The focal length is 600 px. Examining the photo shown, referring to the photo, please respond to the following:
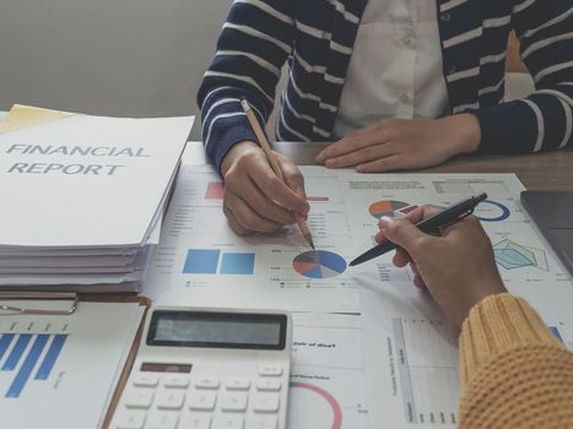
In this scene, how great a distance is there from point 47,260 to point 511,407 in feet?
1.29

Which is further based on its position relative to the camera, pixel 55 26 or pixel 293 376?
pixel 55 26

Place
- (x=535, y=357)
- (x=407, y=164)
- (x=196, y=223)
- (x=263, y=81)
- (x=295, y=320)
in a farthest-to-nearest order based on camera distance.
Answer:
(x=263, y=81) → (x=407, y=164) → (x=196, y=223) → (x=295, y=320) → (x=535, y=357)

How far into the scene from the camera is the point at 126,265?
540 mm

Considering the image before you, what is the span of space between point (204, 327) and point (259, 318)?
4cm

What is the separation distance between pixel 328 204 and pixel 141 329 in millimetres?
288

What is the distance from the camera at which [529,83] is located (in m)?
1.36

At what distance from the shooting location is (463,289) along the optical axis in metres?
0.51

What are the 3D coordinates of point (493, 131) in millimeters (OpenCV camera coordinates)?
(287, -115, 830)

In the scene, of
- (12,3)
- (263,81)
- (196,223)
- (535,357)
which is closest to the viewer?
(535,357)

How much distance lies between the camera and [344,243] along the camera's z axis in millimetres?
628

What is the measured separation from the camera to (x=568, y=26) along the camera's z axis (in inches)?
35.9

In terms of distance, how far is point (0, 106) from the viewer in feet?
6.26

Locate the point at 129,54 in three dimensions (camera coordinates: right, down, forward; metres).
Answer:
(-0.47, -0.48, 1.83)

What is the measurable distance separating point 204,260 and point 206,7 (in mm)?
1344

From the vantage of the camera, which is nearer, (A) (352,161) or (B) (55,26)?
(A) (352,161)

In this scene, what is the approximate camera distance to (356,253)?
2.00 ft

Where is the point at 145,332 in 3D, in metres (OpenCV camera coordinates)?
(-0.11, 0.09, 0.47)

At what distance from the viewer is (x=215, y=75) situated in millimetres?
893

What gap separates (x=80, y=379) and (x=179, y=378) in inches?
3.0

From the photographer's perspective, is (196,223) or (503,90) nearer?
(196,223)

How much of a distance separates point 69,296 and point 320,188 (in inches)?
13.1

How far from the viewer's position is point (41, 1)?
1745mm
